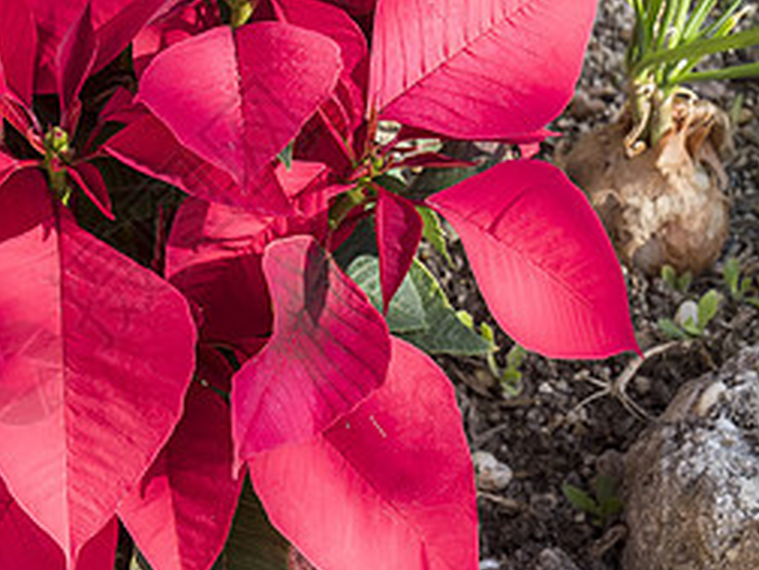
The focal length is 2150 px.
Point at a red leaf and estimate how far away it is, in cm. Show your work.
Pixel: (70, 372)
Opposite edges: (58, 212), (73, 562)
Size in pixels = √((73 - 58)² + (562 - 212)²) = 350 px
True size ≈ 11.6 cm
Distance from the camera = focal length × true size / size in pixels = 2150 × 11.6 / 350 = 71.3 cm
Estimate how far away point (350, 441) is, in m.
0.767
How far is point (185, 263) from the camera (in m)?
0.755
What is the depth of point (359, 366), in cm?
72.2
